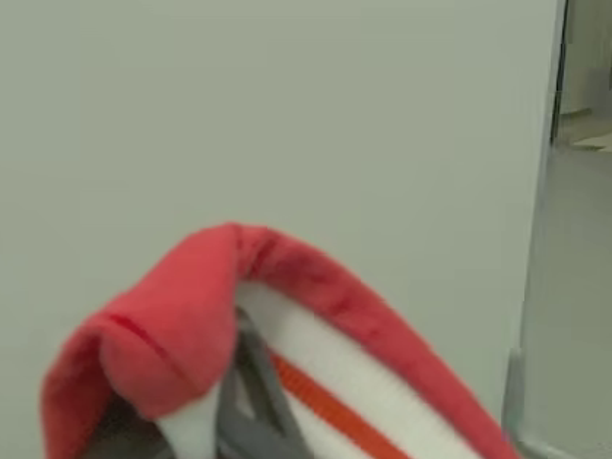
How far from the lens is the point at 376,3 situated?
2.803 ft

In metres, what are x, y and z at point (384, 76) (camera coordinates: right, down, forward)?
(0.089, -0.178, 0.885)

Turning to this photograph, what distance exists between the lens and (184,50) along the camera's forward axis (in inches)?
26.29

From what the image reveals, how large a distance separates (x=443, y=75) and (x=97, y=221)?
1.746ft

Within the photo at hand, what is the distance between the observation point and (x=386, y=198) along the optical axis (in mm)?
931

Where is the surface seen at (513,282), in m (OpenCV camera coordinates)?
(0.325, 0.088, 1.207)

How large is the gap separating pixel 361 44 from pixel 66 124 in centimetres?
38.7

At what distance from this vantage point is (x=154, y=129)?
0.656 m

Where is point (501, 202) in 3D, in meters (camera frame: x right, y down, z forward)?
(0.286, -0.037, 1.134)

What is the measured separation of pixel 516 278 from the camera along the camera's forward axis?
4.009 feet

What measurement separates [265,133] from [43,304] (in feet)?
0.978

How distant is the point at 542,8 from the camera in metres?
1.116

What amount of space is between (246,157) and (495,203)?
1.664ft

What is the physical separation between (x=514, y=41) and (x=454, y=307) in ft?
1.254

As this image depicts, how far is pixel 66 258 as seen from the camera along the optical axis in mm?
606

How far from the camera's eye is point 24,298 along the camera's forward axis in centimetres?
58.1

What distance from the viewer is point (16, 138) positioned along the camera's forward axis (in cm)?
55.6

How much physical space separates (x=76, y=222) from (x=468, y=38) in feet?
1.996
